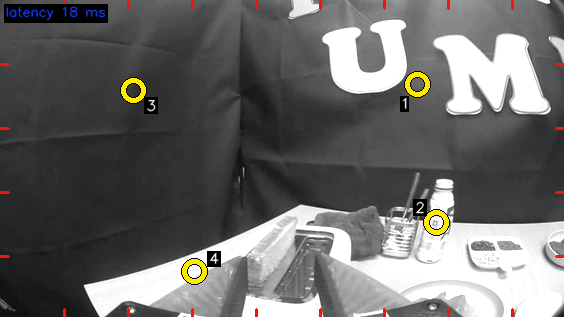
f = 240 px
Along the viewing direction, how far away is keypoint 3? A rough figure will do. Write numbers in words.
Sixty-eight centimetres
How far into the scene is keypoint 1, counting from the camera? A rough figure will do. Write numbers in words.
Sixty-two centimetres
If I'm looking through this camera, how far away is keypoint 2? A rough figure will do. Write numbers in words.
Thirty-eight centimetres
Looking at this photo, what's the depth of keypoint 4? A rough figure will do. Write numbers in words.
Forty centimetres
